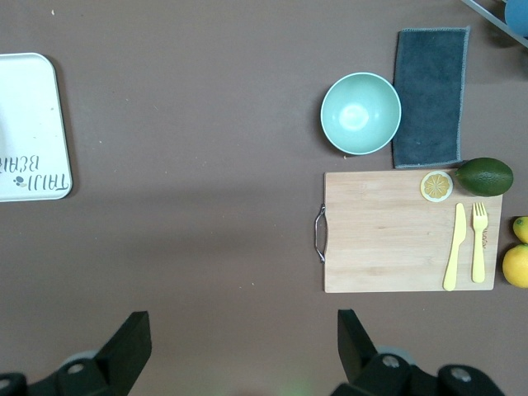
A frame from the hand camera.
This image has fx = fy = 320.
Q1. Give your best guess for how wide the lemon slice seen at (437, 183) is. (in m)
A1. 0.057

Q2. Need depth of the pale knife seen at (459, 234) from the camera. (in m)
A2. 0.600

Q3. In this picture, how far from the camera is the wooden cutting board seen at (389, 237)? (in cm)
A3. 60.6

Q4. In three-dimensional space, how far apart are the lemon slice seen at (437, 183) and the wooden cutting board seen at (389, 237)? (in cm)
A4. 13.1

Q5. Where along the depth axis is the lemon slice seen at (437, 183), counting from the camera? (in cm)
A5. 58.4

